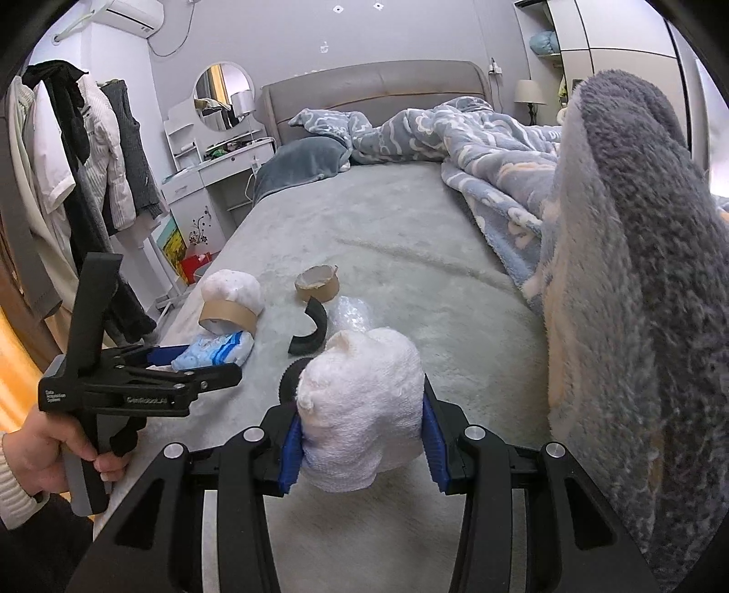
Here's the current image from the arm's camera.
closer one (the spot at (387, 134), the spot at (361, 379)) = spot at (361, 379)
excess range of the spot at (427, 108) relative to the spot at (379, 147) (cm) = 51
distance the spot at (278, 118) to the spot at (427, 108) (cm) = 94
viewer distance to the spot at (417, 391) (cm) = 9
depth order the spot at (278, 118) vs the spot at (303, 214) - farther = spot at (278, 118)
